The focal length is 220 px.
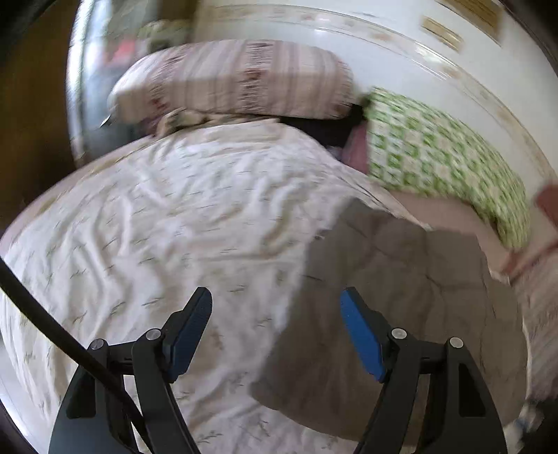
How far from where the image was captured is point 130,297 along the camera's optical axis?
0.610 ft

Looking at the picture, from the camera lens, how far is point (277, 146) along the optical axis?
54.7 centimetres

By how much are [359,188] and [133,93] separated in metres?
0.731

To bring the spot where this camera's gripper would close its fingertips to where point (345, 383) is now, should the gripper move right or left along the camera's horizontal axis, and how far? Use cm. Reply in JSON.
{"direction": "right", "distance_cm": 5.3}

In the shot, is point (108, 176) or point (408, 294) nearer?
point (408, 294)

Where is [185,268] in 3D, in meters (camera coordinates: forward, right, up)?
(0.239, -0.111, -0.042)

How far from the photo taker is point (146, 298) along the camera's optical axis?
19.2 centimetres

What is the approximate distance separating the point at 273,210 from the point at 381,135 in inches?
14.21

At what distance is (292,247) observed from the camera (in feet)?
1.065

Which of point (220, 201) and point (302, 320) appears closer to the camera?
point (302, 320)

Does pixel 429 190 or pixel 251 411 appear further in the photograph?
pixel 429 190

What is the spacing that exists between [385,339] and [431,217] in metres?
0.586

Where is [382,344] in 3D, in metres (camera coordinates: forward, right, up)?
(0.064, 0.038, -0.041)

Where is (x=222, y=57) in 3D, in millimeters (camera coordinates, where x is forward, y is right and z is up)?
(460, -163, 515)

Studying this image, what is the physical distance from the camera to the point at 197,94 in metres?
0.471

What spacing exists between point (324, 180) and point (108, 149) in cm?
86.4

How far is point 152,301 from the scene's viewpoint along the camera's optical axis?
0.192 metres

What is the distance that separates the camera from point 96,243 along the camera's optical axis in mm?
214

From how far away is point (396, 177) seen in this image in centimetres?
47.5

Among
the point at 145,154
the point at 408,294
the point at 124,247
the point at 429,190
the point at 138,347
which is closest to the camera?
the point at 138,347

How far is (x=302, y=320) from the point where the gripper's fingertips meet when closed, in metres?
0.052

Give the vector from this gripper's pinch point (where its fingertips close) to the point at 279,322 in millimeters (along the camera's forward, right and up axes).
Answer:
(100, 2, -67)

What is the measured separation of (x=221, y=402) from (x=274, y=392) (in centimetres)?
6.2

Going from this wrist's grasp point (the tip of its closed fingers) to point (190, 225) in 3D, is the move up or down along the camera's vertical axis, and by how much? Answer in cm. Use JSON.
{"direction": "up", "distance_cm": 4.5}

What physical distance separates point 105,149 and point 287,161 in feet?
2.508

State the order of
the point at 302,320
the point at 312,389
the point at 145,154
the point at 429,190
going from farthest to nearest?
the point at 429,190, the point at 145,154, the point at 302,320, the point at 312,389

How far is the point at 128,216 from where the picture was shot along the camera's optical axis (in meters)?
0.268
